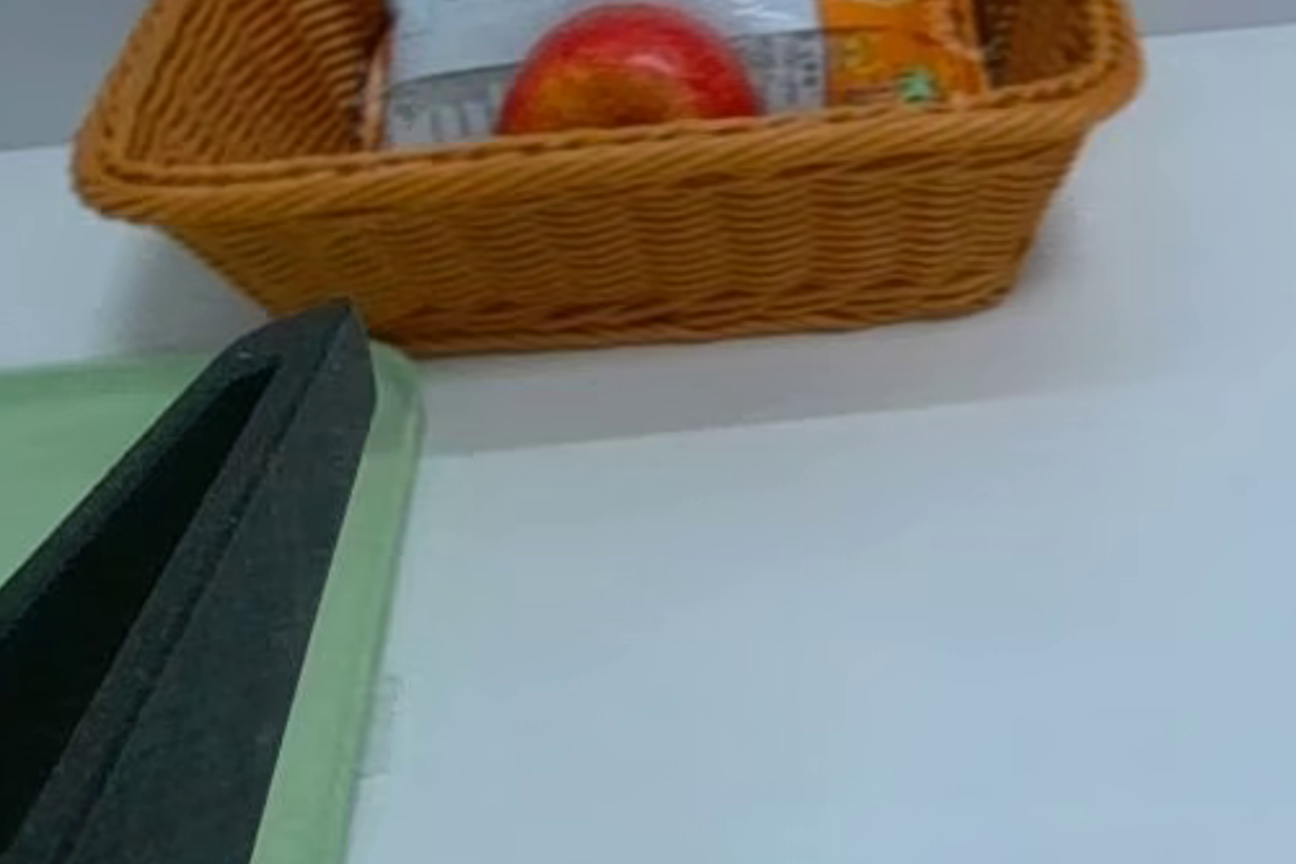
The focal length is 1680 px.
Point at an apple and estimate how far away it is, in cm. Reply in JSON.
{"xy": [632, 65], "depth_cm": 46.7}
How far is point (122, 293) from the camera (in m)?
0.543
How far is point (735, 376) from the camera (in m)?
0.494
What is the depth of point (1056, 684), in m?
0.398
